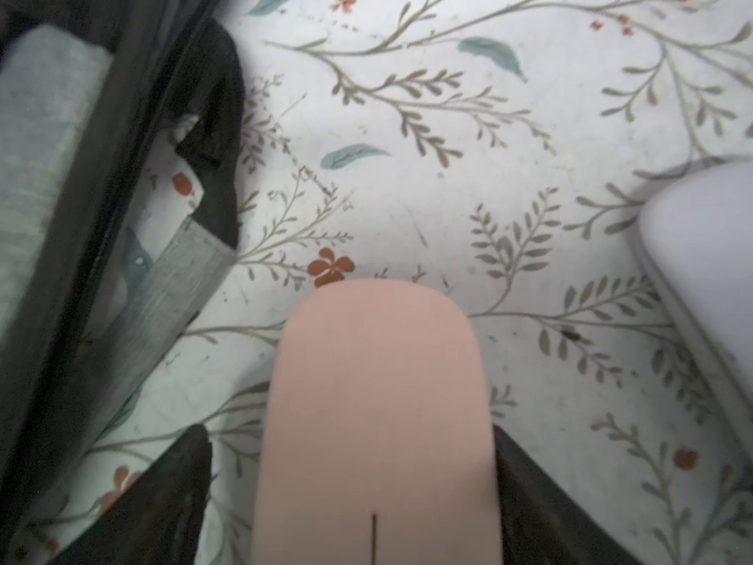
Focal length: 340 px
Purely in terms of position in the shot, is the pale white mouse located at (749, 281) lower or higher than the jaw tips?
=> higher
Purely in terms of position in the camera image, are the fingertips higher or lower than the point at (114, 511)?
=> higher
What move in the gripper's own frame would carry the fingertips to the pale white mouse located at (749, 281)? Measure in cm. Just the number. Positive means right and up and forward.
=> [+10.9, +4.0, +1.8]
